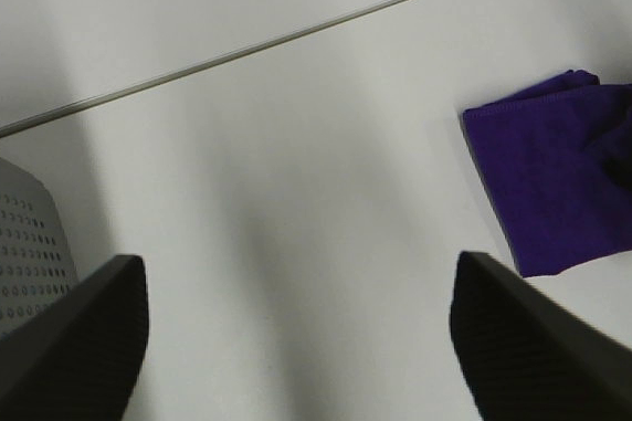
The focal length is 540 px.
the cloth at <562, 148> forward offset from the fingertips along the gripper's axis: 27.1 cm
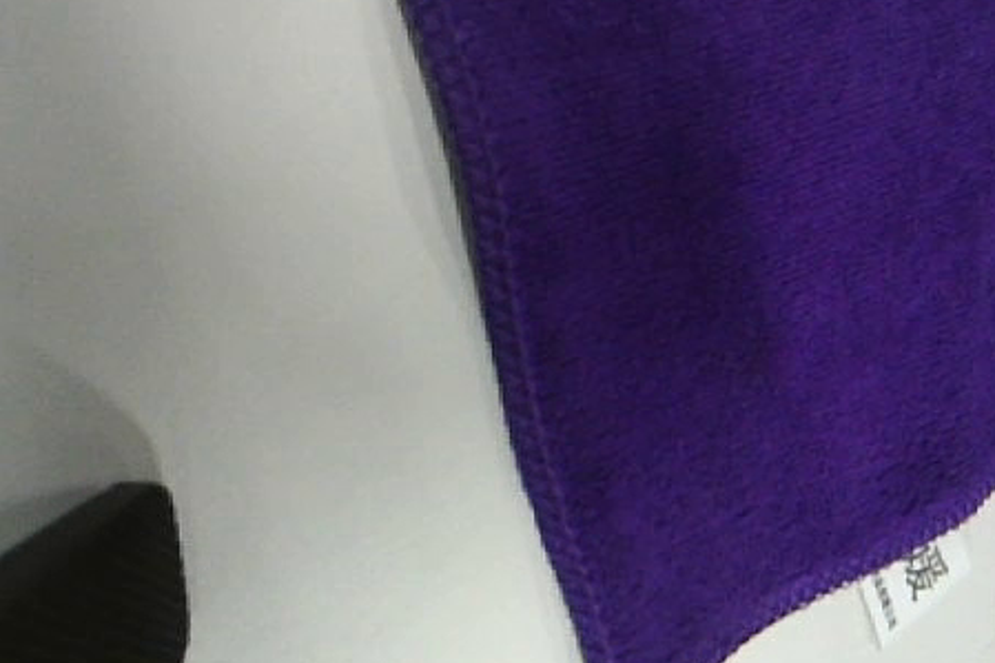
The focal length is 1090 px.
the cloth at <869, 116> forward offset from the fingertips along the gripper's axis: 6.6 cm
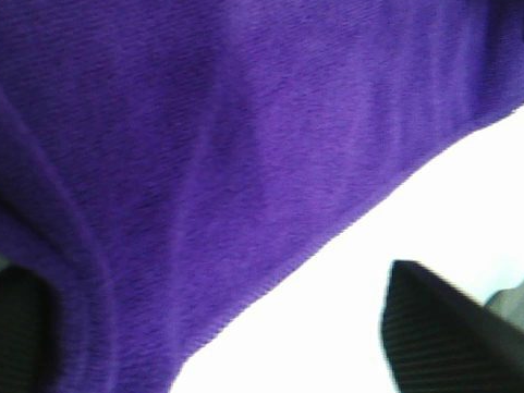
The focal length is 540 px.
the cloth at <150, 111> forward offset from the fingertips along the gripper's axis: 2.8 cm
